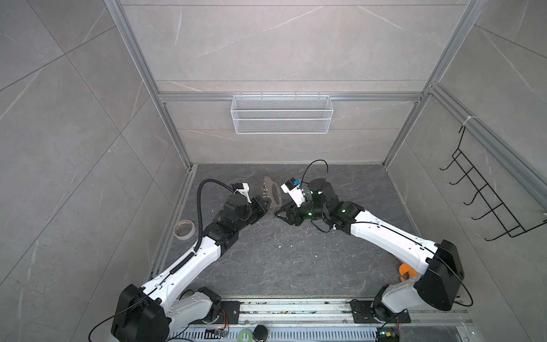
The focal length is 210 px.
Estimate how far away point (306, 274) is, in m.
0.838
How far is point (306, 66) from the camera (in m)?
0.842
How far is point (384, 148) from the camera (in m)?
1.176
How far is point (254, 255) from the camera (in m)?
0.889
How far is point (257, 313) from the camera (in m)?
0.763
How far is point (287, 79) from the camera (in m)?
0.885
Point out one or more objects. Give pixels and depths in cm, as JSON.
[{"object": "white wire mesh basket", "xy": [302, 116], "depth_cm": 89.7}]
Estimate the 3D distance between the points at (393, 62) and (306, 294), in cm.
98.6
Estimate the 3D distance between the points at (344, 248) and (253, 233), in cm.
41.4
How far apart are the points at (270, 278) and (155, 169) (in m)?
0.703
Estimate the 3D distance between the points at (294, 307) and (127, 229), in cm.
68.8
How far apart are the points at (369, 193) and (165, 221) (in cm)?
106.5
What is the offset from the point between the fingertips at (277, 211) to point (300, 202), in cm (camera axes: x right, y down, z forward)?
7.6, -3.8, -6.9
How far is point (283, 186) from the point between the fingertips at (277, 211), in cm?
11.5
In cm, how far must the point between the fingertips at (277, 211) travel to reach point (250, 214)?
15.0
